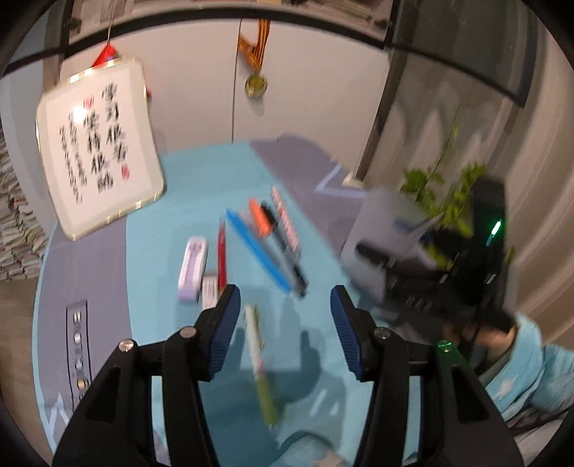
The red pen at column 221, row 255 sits 0.24 metres from the camera.
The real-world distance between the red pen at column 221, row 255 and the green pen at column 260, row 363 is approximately 0.13 metres.
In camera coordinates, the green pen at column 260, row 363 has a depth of 0.17 metres.
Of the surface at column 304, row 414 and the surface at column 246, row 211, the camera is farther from the surface at column 246, row 211.
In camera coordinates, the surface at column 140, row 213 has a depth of 0.27 metres.
